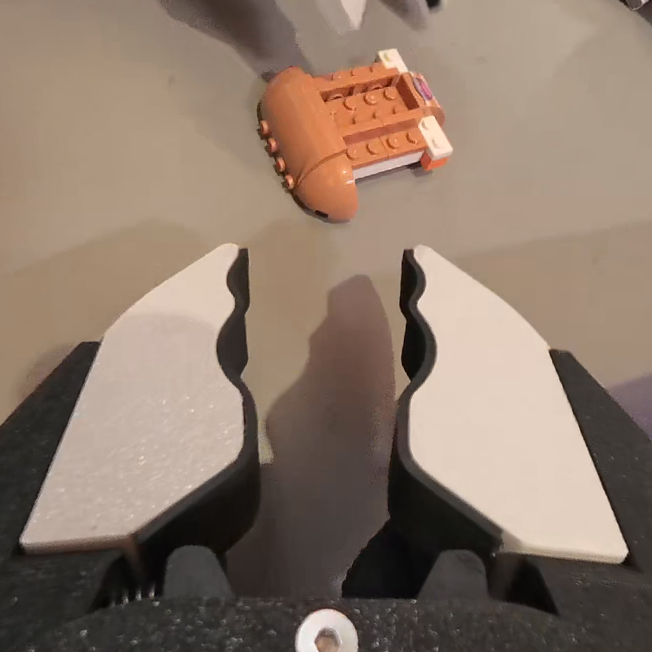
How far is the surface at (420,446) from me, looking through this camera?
7.7 centimeters.
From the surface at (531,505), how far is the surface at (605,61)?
23.8 centimeters.
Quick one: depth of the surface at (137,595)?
6.9 centimeters.
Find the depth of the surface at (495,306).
10.5 centimeters.
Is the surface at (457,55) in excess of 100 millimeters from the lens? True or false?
True.
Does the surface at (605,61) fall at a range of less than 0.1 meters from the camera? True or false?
False.
